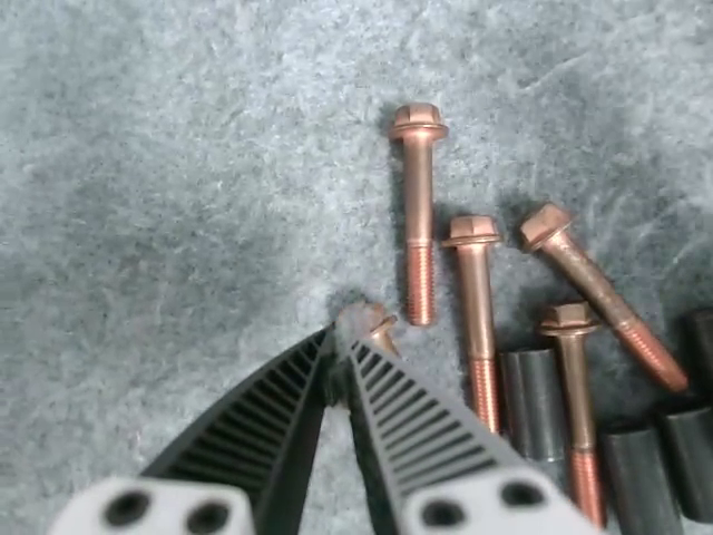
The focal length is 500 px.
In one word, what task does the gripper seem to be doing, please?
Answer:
Grasping
Tell me the distance from the viewpoint to point (169, 217).
Answer:
18.2 cm
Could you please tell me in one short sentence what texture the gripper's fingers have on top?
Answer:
They have a row of raised parallel ridges.
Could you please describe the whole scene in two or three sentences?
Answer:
Several copper-coloured flanged bolts and some dark cylindrical pieces lie on a mottled grey surface, mostly toward the right. A gripper with dark ribbed fingers and white mounts reaches in from the bottom, with its tips by one of the bolts.
